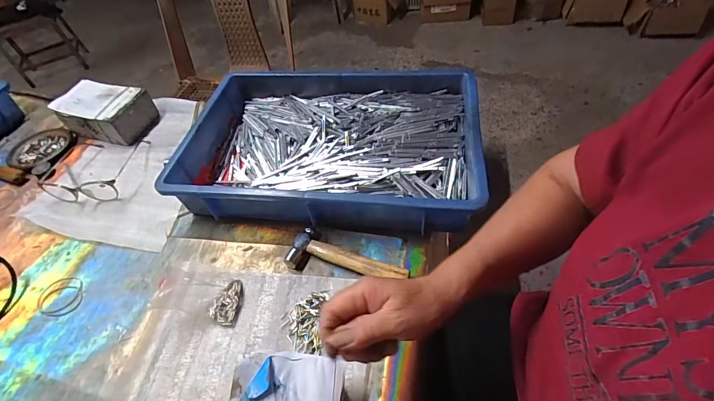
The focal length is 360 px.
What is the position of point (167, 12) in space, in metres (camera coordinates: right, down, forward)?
(-0.489, -0.485, 0.895)

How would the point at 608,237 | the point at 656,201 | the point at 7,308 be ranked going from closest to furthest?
the point at 656,201 → the point at 608,237 → the point at 7,308

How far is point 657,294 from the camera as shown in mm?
208

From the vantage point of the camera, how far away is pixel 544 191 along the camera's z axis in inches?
13.48

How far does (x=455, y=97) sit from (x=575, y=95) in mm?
990

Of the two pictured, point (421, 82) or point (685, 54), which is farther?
point (685, 54)

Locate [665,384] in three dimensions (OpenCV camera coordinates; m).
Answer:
(0.160, 0.096, 0.192)

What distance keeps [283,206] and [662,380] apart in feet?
1.24

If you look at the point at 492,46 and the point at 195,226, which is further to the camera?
the point at 492,46

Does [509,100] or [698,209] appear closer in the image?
[698,209]

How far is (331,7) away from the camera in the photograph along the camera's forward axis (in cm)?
188.0

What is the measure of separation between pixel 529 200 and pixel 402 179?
0.564 ft

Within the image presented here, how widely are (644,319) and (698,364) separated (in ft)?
0.11

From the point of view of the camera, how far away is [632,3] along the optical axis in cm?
143.9

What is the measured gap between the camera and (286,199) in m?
0.44

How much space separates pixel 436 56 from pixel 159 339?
1533 mm

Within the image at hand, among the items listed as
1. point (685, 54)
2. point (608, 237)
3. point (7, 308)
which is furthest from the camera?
point (685, 54)

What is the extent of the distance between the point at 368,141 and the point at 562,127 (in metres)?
1.00

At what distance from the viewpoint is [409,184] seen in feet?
1.57

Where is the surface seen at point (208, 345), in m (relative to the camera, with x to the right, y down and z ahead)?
(-0.171, 0.166, 0.401)

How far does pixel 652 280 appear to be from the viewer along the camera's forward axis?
0.21 meters

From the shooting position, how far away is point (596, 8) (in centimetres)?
147.0

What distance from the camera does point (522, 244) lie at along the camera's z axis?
1.077 feet
